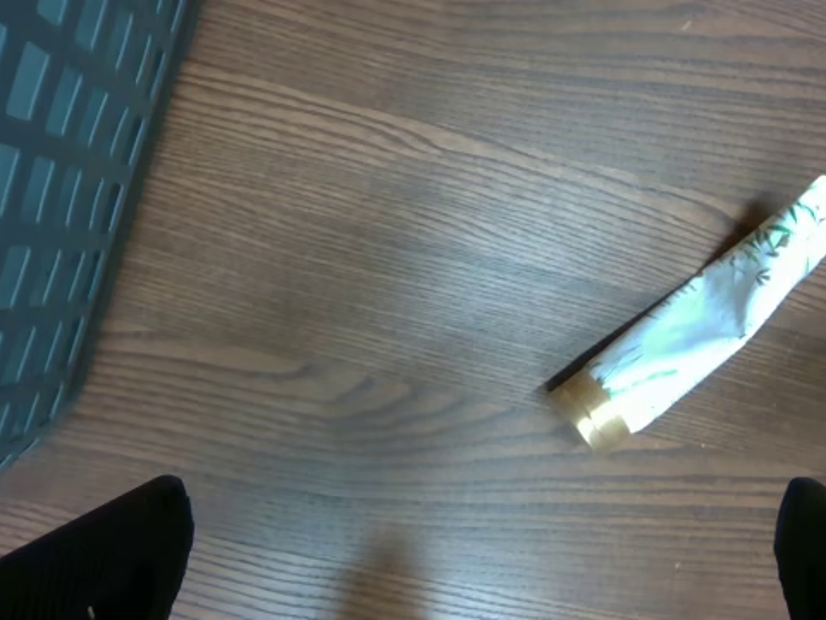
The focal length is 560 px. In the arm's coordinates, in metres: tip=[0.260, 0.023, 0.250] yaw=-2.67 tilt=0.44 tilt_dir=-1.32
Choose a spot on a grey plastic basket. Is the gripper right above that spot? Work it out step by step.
Grey plastic basket: pixel (50, 71)
Where the gripper would land: (429, 355)
Offset right in the picture ≈ -0.142 m
Offset up in the picture ≈ 0.117 m
Picture right, in the arm's axes = (cos(yaw), sin(yaw)) = (cos(-2.67), sin(-2.67)) = (-0.891, -0.454)
Picture up, in the arm's axes = (-sin(yaw), cos(yaw)) = (0.454, -0.891)
Move = offset right × picture right + offset up × picture up = -0.142 × (-0.891, -0.454) + 0.117 × (0.454, -0.891) = (0.180, -0.040) m
Target = tip + move = (0.260, 0.023) + (0.180, -0.040) = (0.440, -0.017) m
Length of the move = √(0.180² + (-0.040)²) = 0.184 m
Lined up (within 0.02 m)? 0.184 ≥ 0.02, so no
